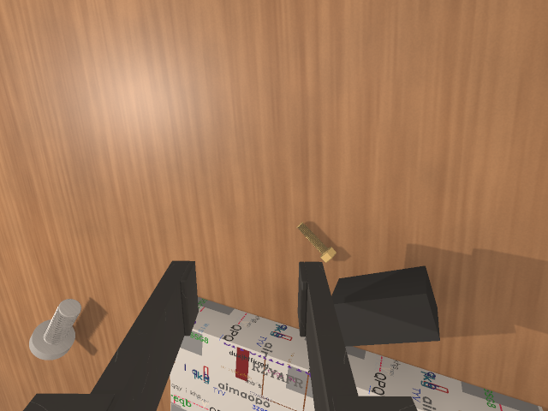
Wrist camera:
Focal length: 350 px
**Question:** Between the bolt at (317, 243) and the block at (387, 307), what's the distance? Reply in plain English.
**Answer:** Around 4.7 cm, point to point.

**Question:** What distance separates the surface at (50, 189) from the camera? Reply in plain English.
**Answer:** 25.6 cm, roughly.

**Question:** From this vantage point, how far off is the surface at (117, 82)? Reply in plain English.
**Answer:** I'd say 20.7 cm.

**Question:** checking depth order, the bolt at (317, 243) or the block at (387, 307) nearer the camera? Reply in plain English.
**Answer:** That's the block.

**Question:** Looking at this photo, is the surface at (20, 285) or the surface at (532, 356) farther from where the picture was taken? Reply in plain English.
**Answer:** The more distant is the surface at (20, 285).

